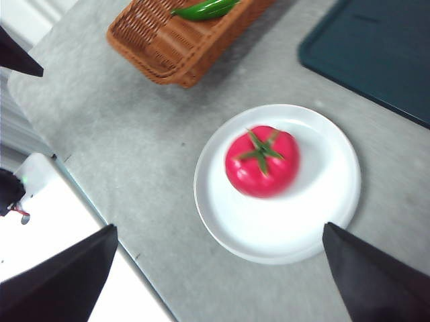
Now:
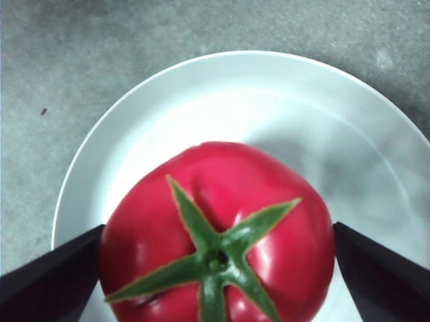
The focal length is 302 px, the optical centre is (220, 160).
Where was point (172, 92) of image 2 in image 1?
[238, 125]
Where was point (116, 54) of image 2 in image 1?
[214, 118]
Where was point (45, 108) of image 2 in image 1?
[183, 142]
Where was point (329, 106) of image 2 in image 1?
[299, 120]
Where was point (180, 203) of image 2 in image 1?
[249, 134]
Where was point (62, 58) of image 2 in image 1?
[190, 123]
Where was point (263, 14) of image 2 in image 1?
[271, 95]
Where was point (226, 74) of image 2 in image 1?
[259, 115]
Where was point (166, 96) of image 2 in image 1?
[236, 127]
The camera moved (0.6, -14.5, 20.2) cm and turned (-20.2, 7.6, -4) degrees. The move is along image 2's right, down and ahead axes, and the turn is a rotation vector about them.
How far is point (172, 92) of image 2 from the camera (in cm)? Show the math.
Match in image 1: (238, 125)
Lens distortion: small
With the camera's turn undone = (238, 125) rotated by (20.2, -7.6, 4) degrees = (204, 7)
Parallax in y = 7 - 92 = -85 px
Pixels from centre = 7 - 160 = -153 px
Depth = (focal length · move down - pixels from centre · move ahead) / parallax = (302 · (-14.5) - (-153) · 20.2) / (-85) = (-4379 - (-3090.6)) / (-85) = -1288.4 / (-85) = 15.2 cm
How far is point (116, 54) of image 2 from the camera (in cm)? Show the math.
Match in image 1: (214, 118)
Lens distortion: small
With the camera's turn undone = (214, 118) rotated by (20.2, -7.6, 4) degrees = (177, -5)
Parallax in x = 177 - 116 = 61 px
Pixels from centre = 177 - 220 = -43 px
Depth = (focal length · move right - pixels from centre · move ahead) / parallax = (302 · 0.6 - (-43) · 20.2) / 61 = (181.2 - (-868.6)) / 61 = 1049.8 / 61 = 17.2 cm
